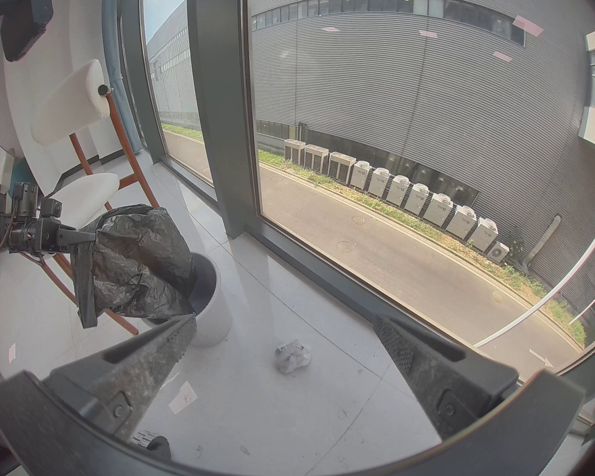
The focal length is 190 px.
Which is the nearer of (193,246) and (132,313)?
(132,313)

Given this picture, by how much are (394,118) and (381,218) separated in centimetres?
25.8

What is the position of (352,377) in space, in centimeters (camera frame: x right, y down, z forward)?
(16.4, 40.9, 47.1)

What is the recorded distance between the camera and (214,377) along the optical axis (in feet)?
1.463

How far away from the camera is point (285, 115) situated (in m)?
0.504

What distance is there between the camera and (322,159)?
0.520 m

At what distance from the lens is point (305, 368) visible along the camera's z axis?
0.490m

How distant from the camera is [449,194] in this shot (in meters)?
0.354

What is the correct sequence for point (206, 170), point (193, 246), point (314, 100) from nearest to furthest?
point (314, 100) < point (193, 246) < point (206, 170)

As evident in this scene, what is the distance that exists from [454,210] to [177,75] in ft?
4.922

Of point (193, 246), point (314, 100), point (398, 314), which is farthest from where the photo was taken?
point (193, 246)

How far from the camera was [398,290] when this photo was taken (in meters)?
0.574

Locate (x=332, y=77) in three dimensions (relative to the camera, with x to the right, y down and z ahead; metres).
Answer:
(0.093, -0.391, 0.364)

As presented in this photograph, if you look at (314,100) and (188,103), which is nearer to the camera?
(314,100)

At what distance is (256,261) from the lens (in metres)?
0.758

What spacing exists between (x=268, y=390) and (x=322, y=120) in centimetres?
75.6

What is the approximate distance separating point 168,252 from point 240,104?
51.6 centimetres

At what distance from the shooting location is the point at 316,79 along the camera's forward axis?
1.273 ft

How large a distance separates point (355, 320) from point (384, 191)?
1.383ft

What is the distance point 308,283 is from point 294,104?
60.3cm

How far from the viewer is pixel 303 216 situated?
2.298ft

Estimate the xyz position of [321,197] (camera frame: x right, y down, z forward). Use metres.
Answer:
(0.079, -0.129, 0.598)

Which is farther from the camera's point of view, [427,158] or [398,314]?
[398,314]
